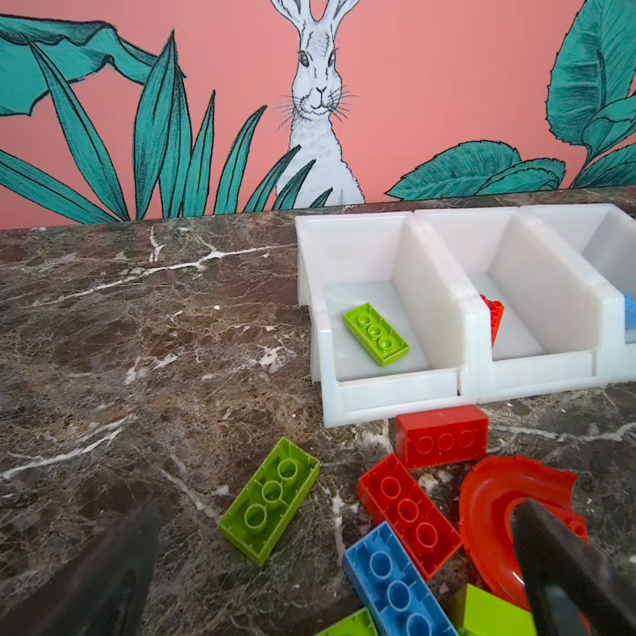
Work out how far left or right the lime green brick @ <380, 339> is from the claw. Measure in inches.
1.9 in to the right
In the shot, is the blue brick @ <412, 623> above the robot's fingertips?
no
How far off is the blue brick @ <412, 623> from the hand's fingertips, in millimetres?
153 mm
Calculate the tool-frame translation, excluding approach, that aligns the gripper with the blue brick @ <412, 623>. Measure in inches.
1.8 in to the right, then 5.5 in down
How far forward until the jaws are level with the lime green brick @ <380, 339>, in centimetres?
22.7 cm
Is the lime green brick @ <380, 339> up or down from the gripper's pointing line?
down
